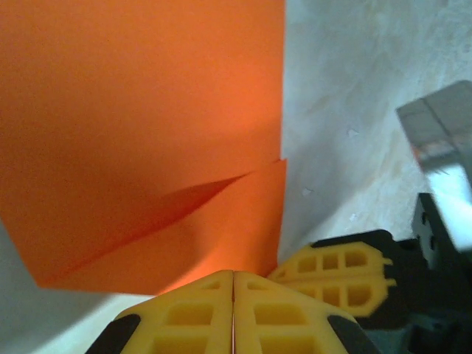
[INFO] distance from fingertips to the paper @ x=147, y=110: 0.06 m
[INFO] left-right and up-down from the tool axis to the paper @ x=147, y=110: left 0.02 m, up 0.05 m
